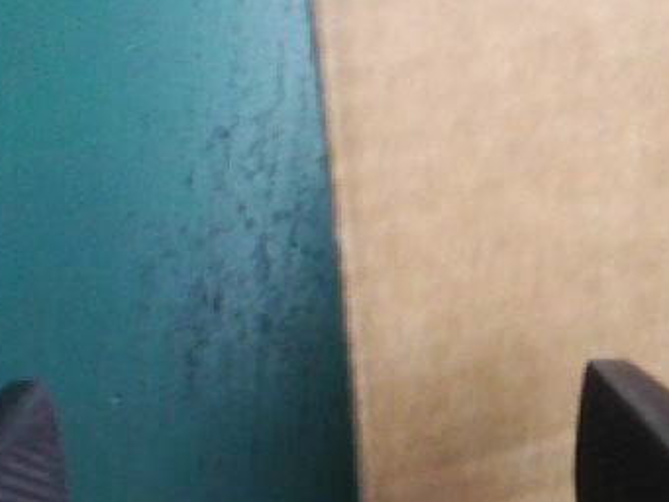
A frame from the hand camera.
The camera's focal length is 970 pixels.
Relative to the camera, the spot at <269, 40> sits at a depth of 34.4 centimetres.
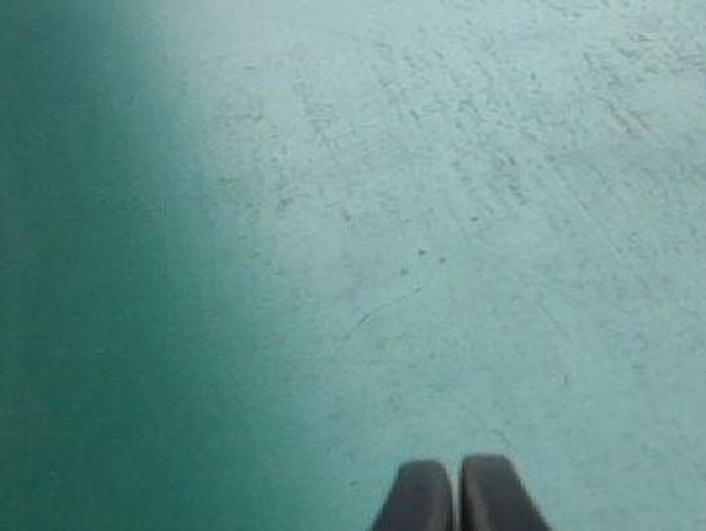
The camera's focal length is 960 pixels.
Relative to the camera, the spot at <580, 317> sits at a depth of 36.4 centimetres.
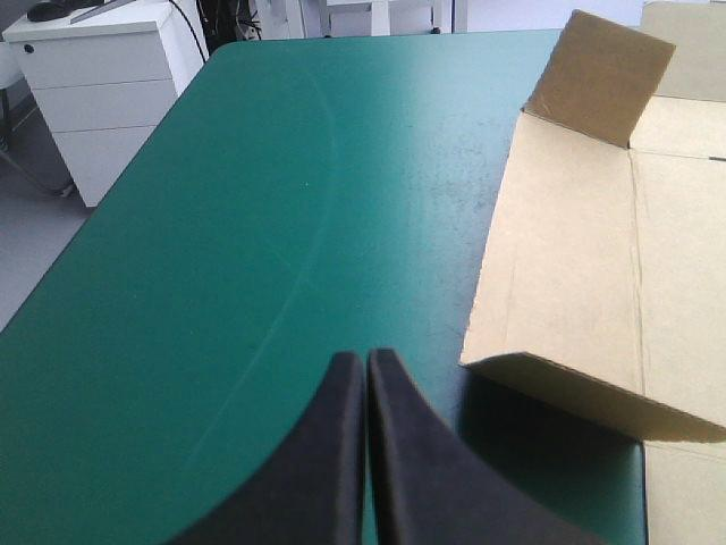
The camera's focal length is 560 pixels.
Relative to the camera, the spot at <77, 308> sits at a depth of 38.3 centimetres.
